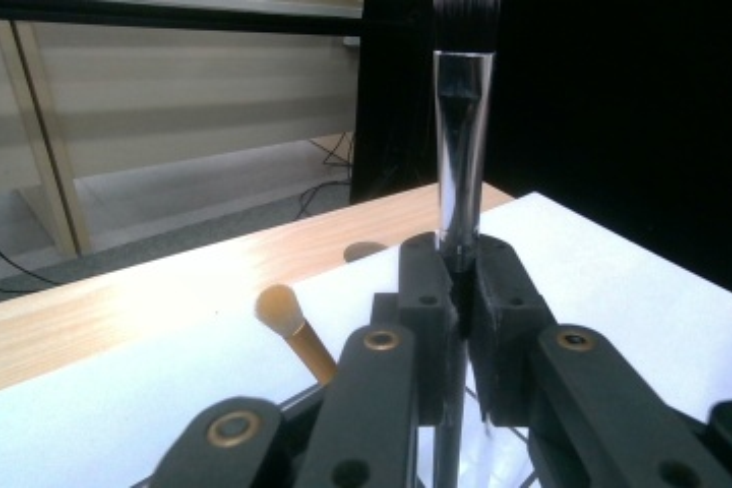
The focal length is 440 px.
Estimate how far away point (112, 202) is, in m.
1.535
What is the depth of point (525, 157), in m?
1.232
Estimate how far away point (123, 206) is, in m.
1.527
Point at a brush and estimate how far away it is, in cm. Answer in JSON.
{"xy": [277, 306], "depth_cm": 11.6}
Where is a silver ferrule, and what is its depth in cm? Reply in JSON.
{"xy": [462, 68], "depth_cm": 7.3}
